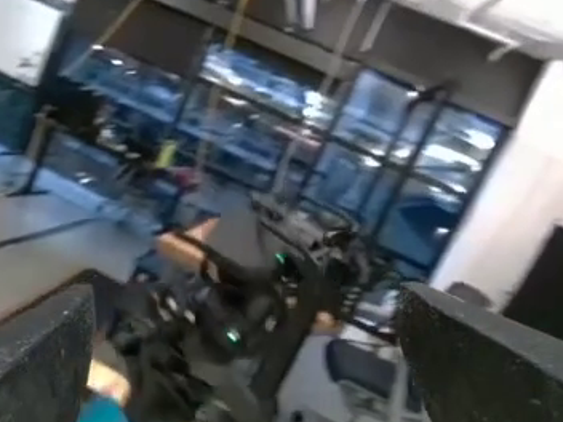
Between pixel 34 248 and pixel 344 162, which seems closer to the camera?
pixel 34 248

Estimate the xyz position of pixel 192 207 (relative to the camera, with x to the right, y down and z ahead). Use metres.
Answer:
(-0.838, -0.037, 4.782)

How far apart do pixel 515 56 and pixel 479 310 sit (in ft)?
18.019

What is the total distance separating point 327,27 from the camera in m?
4.783

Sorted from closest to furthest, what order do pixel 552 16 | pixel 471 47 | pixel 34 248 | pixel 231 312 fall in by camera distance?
pixel 231 312, pixel 34 248, pixel 552 16, pixel 471 47

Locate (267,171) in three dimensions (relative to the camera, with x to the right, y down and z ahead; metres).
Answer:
(-0.143, -0.361, 4.831)

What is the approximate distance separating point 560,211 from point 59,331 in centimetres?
547.9

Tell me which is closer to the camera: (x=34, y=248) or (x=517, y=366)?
(x=517, y=366)

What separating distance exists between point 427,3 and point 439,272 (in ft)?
7.840

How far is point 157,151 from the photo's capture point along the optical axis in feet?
15.196

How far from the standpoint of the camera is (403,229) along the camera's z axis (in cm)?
520.5

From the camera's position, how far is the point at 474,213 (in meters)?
5.002

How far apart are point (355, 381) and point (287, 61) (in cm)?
306.2

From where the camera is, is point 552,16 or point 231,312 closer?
point 231,312

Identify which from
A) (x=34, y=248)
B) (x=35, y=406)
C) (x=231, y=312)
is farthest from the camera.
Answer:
(x=34, y=248)

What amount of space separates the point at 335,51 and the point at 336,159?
961 millimetres

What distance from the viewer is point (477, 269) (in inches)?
196.63

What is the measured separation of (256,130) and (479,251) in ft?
7.526

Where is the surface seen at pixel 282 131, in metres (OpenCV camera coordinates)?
(-0.012, -0.723, 4.807)

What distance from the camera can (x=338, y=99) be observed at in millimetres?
4830

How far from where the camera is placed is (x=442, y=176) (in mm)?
5153

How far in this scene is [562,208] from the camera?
4.976 metres

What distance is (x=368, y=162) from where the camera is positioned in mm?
4889
